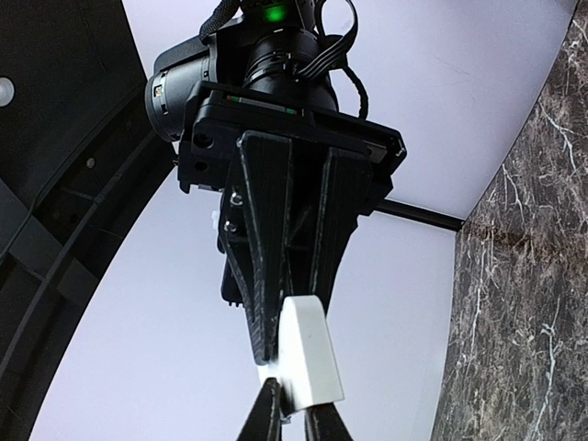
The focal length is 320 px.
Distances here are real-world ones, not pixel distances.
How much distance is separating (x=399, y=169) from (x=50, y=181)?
2.558m

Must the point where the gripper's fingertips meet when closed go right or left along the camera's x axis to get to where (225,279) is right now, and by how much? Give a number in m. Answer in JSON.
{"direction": "left", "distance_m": 0.042}

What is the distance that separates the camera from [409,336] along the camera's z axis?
27.29 inches

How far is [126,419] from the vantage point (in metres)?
0.589

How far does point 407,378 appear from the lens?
63.2 cm

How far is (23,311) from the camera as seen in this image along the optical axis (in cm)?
191.4

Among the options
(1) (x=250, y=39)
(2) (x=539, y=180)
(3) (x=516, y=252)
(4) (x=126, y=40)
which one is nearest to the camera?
(1) (x=250, y=39)

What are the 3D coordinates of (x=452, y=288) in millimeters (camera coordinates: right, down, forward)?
(446, 180, 754)

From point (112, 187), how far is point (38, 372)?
6.491ft

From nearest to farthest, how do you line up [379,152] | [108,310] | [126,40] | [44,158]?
[379,152] → [108,310] → [44,158] → [126,40]

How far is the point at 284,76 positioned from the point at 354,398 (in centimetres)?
68.5

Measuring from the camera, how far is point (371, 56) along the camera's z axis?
1.892ft

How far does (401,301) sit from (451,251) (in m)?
0.228

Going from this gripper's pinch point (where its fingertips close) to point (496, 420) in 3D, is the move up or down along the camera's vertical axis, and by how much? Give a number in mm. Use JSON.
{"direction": "down", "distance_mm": 241}

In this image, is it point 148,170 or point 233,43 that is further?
point 148,170

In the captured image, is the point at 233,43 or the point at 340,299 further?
the point at 340,299

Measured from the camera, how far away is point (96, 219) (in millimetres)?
2520

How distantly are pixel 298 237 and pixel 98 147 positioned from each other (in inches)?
117.78

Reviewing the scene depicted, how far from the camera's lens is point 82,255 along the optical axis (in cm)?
244.1

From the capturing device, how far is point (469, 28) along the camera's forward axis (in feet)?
1.439

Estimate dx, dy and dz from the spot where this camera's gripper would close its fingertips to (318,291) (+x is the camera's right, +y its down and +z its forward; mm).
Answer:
(8, -31, 10)

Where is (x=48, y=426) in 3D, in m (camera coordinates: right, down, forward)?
(-0.634, 0.546, 0.544)

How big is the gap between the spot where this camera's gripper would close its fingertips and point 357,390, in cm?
65.0

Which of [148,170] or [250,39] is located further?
[148,170]

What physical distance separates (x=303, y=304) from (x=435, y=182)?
32.11 inches

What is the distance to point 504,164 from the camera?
1.821ft

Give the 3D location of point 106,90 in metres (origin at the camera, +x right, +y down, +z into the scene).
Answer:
(-1.631, -1.186, 2.364)
